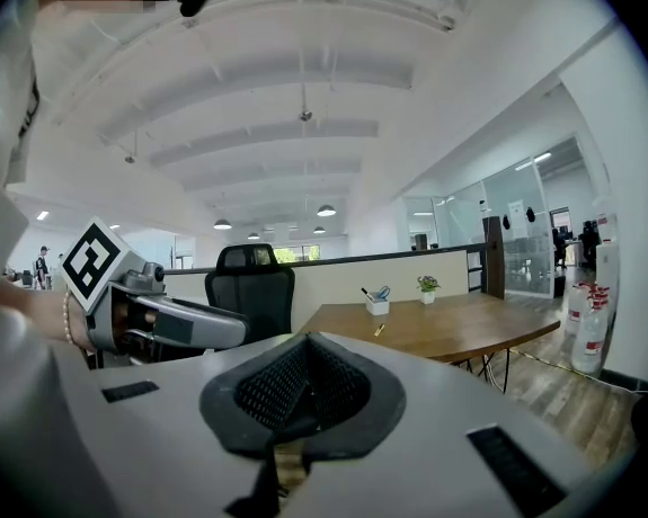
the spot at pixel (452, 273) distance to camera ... 118 centimeters
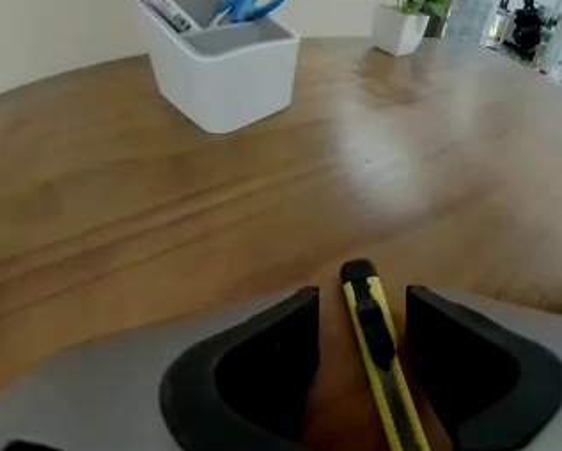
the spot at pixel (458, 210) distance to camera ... 14 centimeters
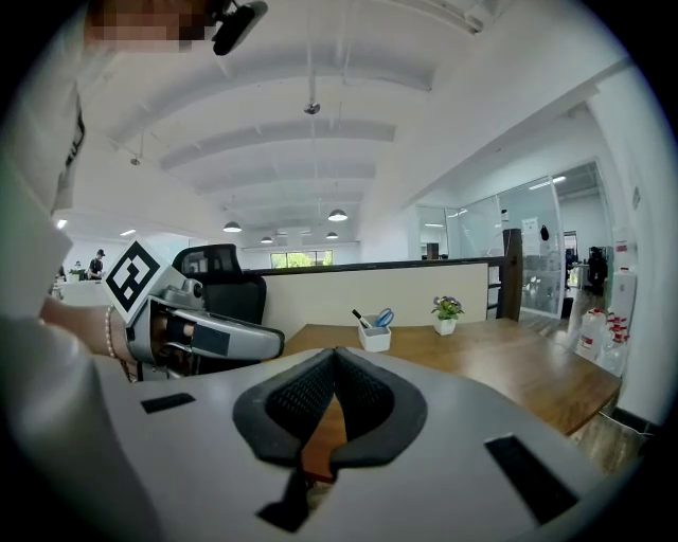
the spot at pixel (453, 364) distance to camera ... 35 centimeters
